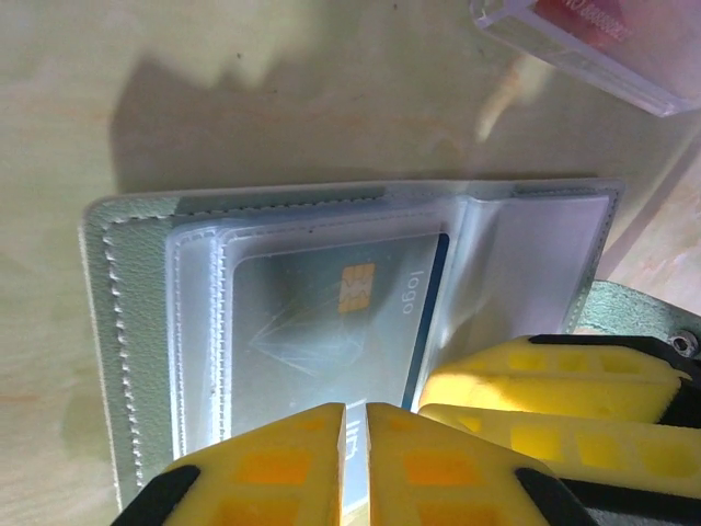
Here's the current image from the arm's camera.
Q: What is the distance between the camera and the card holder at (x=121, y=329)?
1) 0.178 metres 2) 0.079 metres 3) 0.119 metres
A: 2
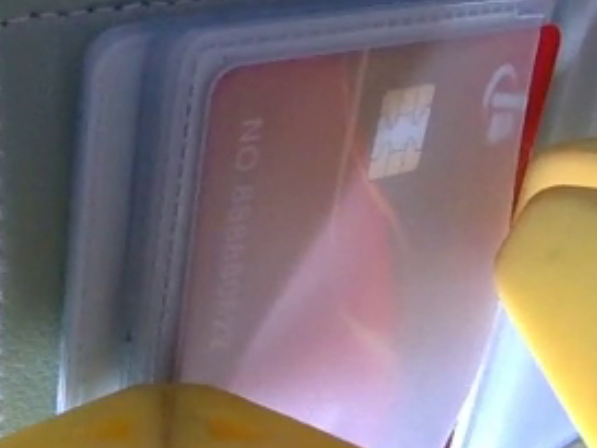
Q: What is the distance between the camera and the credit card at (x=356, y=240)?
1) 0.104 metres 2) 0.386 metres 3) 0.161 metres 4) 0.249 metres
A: 1
